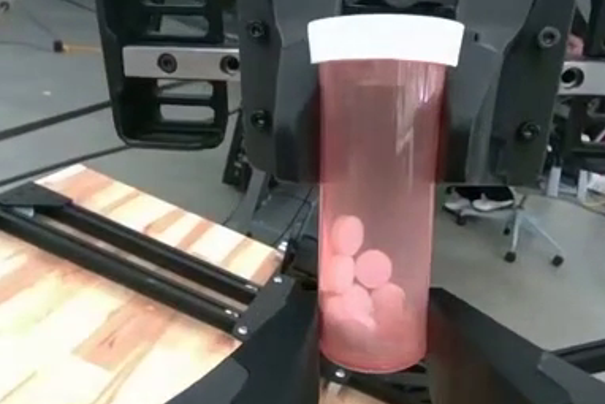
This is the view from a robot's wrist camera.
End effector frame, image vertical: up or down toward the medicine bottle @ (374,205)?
up
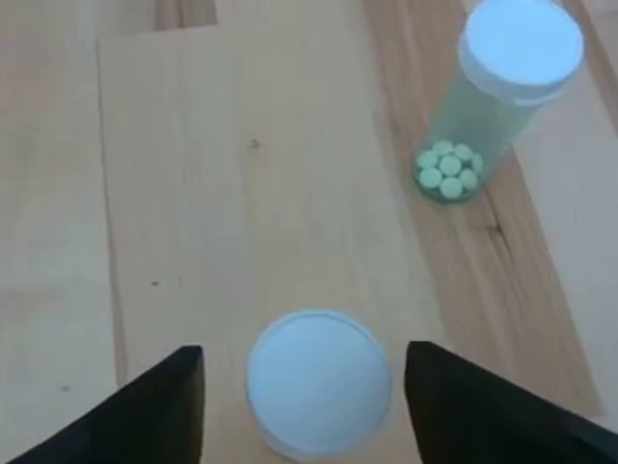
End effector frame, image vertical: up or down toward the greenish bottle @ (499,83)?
up
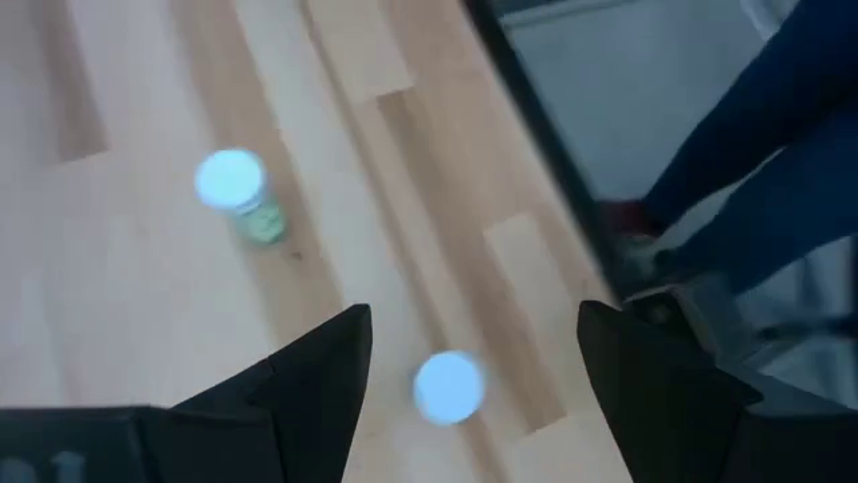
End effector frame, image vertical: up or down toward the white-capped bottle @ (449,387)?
down
